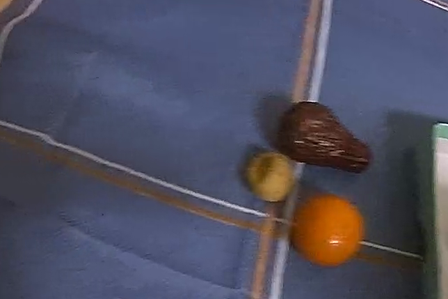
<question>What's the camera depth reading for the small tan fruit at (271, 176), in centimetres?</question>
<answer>~21.0 centimeters</answer>
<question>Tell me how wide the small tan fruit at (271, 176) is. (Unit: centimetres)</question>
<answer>~2.6 centimeters</answer>
